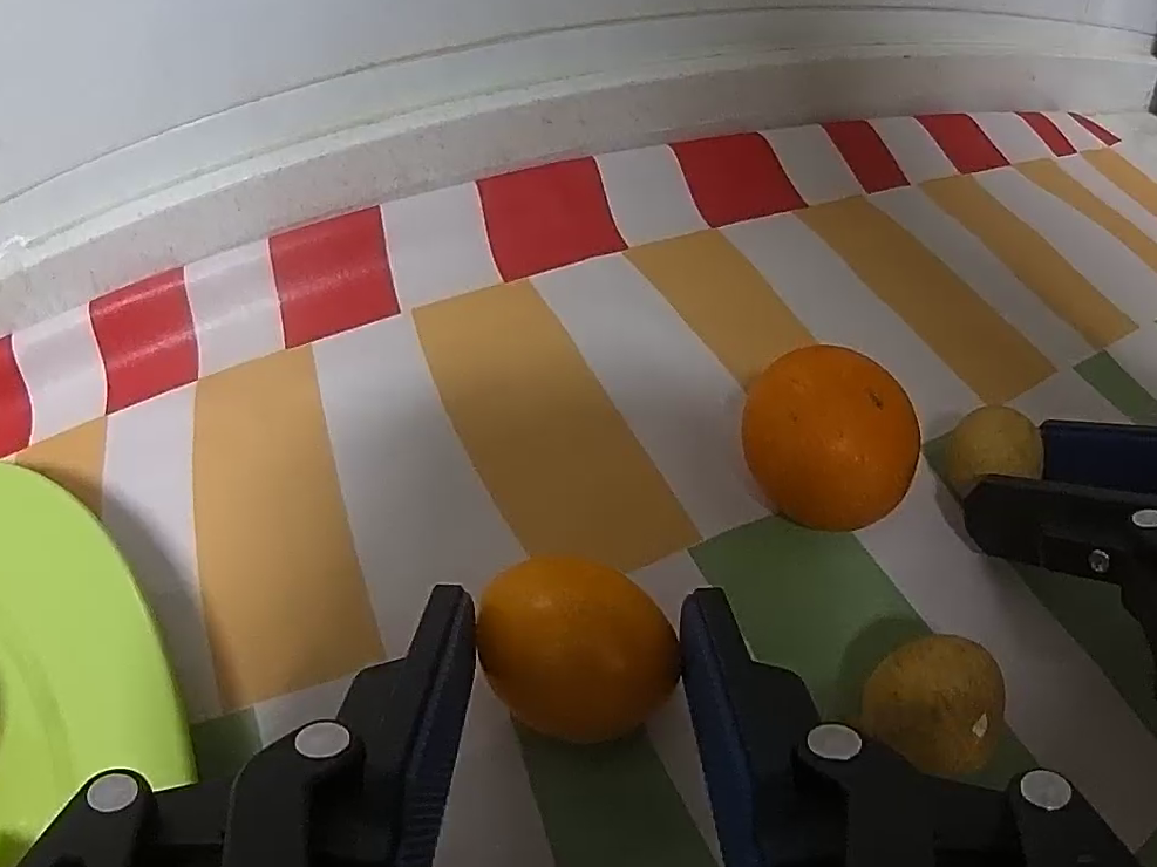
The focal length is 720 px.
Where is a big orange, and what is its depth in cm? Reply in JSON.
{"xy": [832, 438], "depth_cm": 13.7}
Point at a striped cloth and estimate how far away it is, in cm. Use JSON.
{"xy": [539, 391], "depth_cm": 18.9}
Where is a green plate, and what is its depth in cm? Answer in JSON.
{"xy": [35, 567], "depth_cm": 13.2}
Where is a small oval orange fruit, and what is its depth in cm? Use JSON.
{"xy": [580, 649], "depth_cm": 11.0}
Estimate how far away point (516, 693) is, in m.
0.11
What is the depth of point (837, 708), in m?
0.13
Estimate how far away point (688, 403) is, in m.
0.18
